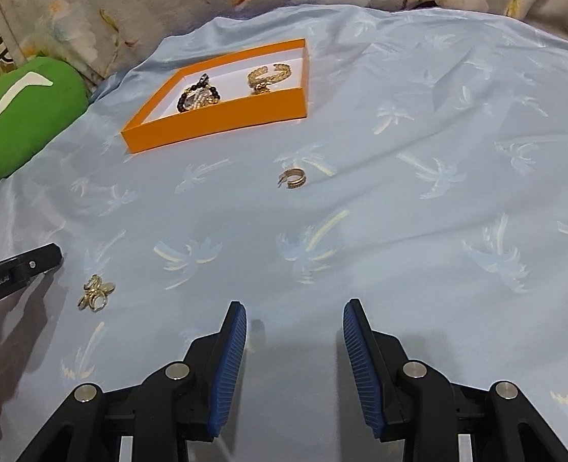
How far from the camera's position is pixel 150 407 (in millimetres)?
63

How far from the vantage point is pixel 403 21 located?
15.47 inches

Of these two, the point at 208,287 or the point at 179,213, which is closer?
the point at 208,287

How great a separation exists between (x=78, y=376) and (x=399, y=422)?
0.577 ft

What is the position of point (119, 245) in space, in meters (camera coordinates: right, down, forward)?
(-0.125, 0.010, 0.218)

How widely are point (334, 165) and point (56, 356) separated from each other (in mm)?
238

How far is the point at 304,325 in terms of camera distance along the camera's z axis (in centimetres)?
14.3

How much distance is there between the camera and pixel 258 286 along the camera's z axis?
0.165m

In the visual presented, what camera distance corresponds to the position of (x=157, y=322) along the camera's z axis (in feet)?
0.532

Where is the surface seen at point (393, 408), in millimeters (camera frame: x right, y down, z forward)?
(26, 43, 64)

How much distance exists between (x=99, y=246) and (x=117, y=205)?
5.0 cm

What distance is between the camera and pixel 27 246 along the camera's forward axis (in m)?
0.257

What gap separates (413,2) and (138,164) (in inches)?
21.81

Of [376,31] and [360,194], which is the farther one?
[376,31]

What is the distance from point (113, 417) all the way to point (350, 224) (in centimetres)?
15.4

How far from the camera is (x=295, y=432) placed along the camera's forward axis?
109 millimetres

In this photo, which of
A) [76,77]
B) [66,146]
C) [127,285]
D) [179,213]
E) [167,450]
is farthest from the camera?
[76,77]

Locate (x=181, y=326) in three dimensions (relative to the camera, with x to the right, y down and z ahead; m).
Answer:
(-0.055, 0.050, 0.157)

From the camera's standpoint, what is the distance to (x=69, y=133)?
46.8 centimetres

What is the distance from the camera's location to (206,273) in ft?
0.589

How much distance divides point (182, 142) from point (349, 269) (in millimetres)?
239

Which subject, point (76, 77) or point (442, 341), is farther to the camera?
point (76, 77)

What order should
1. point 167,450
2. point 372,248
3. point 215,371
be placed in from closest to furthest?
point 167,450 < point 215,371 < point 372,248
